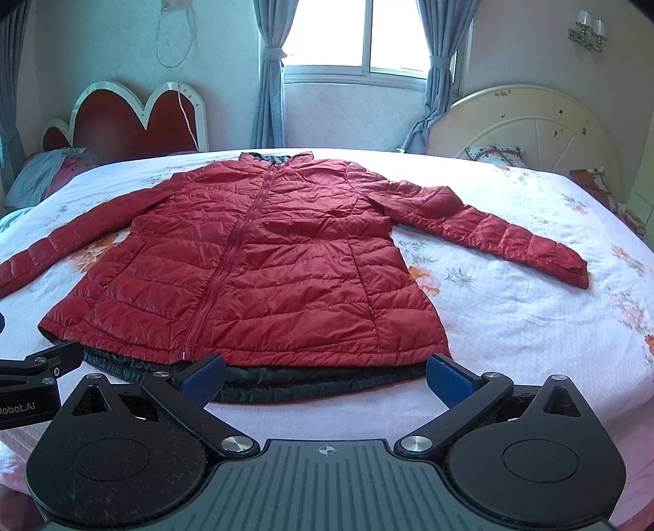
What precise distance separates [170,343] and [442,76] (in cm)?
152.7

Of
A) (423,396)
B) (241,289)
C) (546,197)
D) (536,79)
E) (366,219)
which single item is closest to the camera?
(423,396)

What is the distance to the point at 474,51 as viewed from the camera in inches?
42.27

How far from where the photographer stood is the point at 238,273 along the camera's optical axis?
29.9 cm

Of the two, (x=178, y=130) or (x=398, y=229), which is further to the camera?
(x=178, y=130)

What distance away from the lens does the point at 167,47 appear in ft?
3.33

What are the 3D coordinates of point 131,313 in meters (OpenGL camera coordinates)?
(-0.185, -0.029, -0.244)

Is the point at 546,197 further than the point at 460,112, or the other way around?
the point at 460,112

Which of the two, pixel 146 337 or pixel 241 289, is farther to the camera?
pixel 241 289

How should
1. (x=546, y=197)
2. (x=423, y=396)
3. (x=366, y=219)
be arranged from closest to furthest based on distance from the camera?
(x=423, y=396) < (x=366, y=219) < (x=546, y=197)

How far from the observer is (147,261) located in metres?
0.30

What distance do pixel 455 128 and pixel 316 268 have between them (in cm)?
142.5

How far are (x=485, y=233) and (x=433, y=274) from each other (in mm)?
117

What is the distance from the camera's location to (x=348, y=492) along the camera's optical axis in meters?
0.04

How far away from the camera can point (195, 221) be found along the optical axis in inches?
15.33

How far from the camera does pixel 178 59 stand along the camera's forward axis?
42.14 inches

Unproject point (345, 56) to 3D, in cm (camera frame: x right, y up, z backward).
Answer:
(9.2, 112.9, -119.8)

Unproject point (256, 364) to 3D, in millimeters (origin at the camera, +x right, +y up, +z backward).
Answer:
(-53, -61, -218)

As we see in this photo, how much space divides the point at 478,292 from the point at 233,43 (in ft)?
5.01

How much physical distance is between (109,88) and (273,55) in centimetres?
91.8

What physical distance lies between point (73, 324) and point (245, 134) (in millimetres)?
1413

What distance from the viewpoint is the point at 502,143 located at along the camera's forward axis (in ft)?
4.36

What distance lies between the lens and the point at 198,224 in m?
0.38
